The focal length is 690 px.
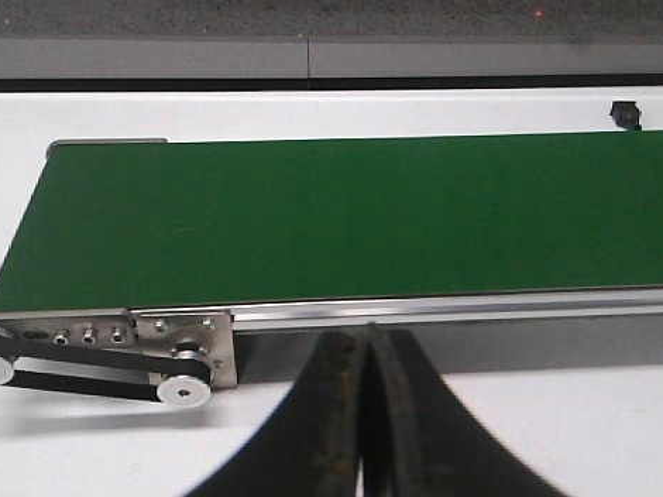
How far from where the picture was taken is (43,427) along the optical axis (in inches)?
15.83

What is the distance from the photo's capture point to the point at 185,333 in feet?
1.250

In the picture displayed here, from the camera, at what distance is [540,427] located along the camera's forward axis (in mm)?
399

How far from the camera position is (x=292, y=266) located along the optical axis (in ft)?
1.299

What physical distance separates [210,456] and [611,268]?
24.7 centimetres

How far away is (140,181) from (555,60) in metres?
0.413

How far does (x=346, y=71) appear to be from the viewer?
2.144ft

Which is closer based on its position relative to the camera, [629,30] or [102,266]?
[102,266]

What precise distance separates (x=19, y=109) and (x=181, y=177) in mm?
268

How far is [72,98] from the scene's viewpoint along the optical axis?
64.8cm

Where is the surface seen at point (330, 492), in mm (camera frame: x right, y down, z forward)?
(0, 25, 72)

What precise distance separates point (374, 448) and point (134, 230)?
1.100 feet

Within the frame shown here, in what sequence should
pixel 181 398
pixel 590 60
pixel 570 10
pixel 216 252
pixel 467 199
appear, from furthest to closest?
pixel 590 60 > pixel 570 10 > pixel 467 199 > pixel 216 252 > pixel 181 398

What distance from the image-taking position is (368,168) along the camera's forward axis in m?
0.460

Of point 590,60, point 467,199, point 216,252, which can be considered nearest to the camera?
point 216,252

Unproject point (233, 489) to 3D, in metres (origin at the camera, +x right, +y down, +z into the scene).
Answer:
(-0.010, 0.024, 0.073)

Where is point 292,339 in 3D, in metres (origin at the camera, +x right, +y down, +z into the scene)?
(-0.024, 0.058, 0.444)

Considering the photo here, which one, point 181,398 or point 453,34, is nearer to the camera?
point 181,398

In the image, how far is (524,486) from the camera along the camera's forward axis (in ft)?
0.238

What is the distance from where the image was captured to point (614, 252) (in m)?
0.400

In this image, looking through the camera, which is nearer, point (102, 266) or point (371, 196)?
point (102, 266)

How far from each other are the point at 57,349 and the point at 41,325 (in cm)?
1.7

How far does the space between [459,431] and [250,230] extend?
34.0cm
